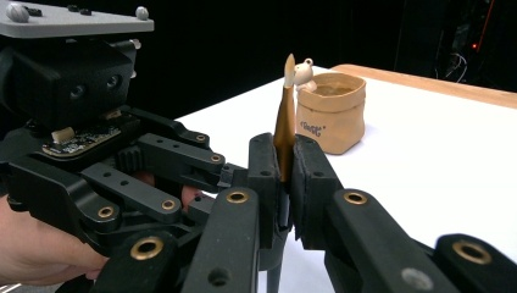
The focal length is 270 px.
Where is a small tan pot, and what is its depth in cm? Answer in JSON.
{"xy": [332, 112], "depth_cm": 28.6}
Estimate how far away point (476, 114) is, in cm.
33.5
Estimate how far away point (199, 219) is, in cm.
10.8
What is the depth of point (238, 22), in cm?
92.5
